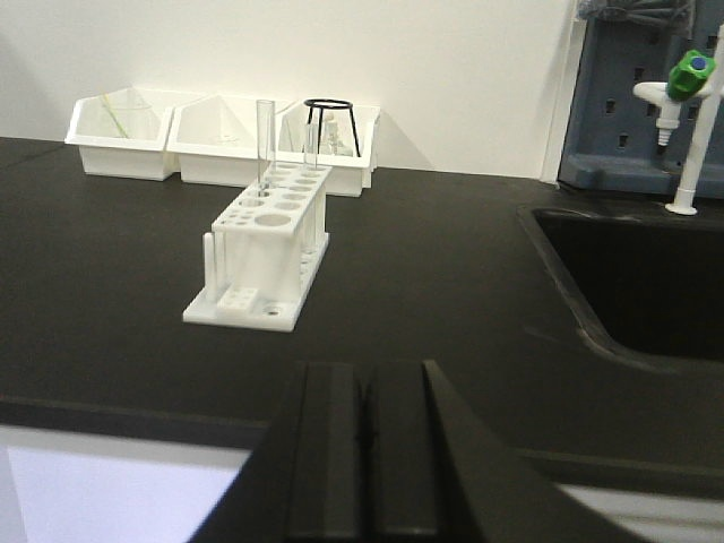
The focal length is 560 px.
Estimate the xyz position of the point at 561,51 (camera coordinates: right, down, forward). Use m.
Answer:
(0.346, -0.353, 0.978)

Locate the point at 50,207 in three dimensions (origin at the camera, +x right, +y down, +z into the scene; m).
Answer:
(-0.417, -0.064, 0.756)

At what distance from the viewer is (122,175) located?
0.90 metres

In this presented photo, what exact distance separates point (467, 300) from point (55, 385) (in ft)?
1.22

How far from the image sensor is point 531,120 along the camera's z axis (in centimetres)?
102.4

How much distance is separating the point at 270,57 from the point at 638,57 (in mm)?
631

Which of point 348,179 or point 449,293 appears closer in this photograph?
point 449,293

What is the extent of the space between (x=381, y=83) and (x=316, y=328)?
646 millimetres

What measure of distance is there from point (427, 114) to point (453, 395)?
3.214 feet

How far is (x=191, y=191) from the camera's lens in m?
0.86

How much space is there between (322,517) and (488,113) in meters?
1.03

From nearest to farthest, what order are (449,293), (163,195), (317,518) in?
1. (317,518)
2. (449,293)
3. (163,195)

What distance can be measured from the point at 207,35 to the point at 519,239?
2.202ft

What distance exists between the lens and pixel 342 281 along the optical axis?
600 mm

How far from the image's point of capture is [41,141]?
3.589 feet

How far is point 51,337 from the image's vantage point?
47.0 centimetres

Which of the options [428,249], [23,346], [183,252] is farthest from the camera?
[428,249]

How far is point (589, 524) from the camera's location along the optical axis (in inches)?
2.67

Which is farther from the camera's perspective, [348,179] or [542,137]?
[542,137]

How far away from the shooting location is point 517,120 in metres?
1.03

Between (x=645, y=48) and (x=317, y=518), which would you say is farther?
(x=645, y=48)

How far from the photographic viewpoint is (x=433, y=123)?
1041 millimetres

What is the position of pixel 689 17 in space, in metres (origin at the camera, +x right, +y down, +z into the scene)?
(0.504, -0.367, 0.869)
